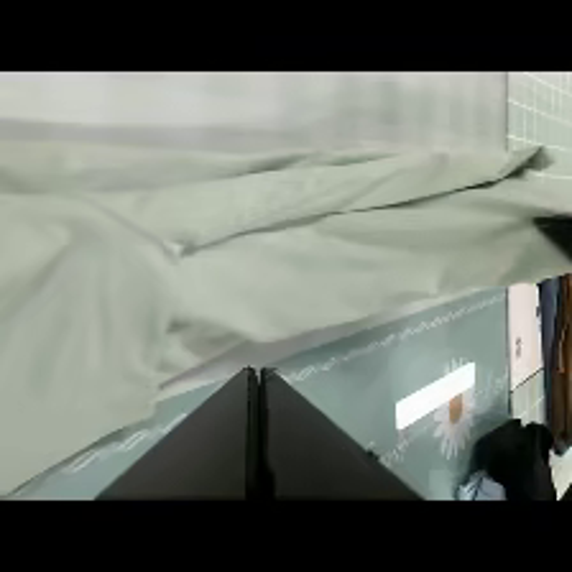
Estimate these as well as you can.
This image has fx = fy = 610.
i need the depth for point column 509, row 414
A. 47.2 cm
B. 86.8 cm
B.

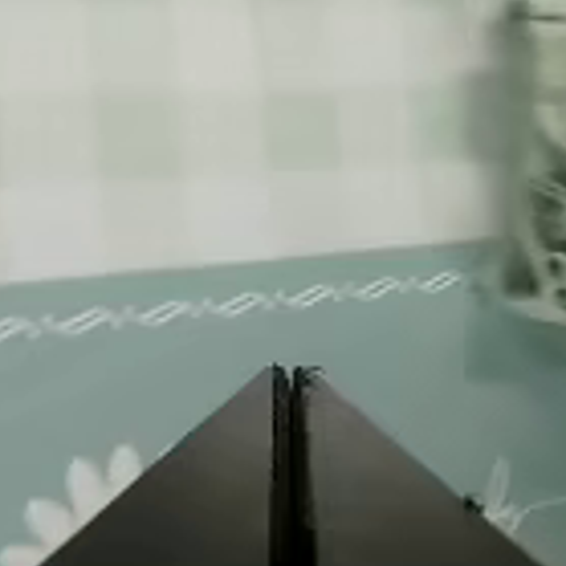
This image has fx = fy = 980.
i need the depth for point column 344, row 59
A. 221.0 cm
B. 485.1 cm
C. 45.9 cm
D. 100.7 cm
C.

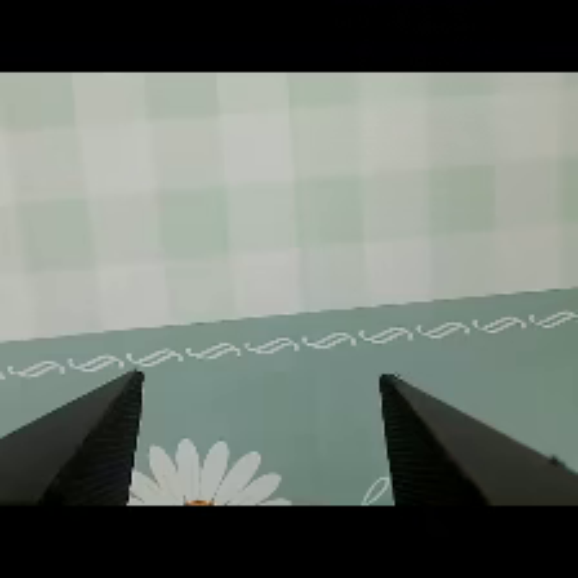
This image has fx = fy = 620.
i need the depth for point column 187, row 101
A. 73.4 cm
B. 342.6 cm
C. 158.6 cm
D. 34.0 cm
D.

